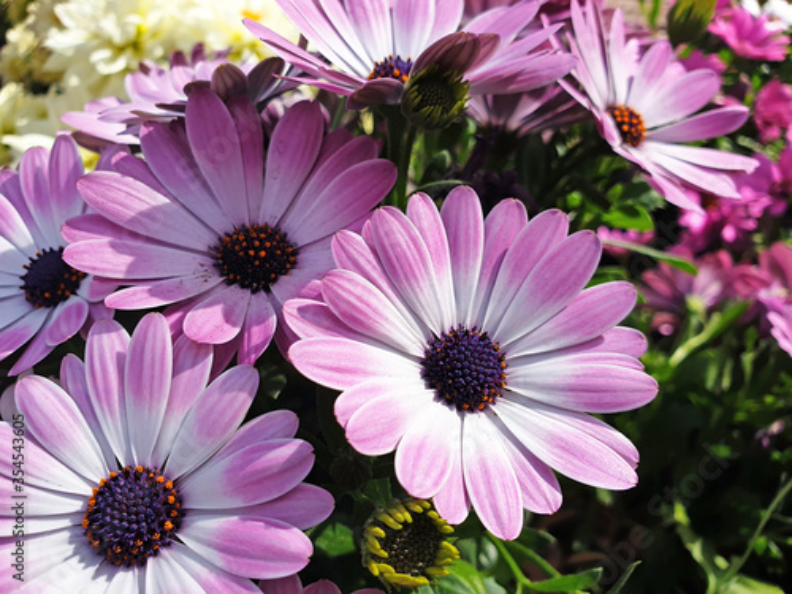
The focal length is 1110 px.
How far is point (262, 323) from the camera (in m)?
0.184
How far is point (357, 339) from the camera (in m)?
0.183
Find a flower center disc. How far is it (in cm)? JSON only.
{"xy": [132, 515], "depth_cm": 17.6}
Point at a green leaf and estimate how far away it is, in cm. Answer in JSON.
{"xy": [654, 255], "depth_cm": 25.3}
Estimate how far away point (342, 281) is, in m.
0.175
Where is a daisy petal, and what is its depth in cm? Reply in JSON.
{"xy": [247, 544], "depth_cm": 16.9}
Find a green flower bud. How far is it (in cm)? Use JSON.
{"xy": [434, 97], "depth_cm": 18.9}
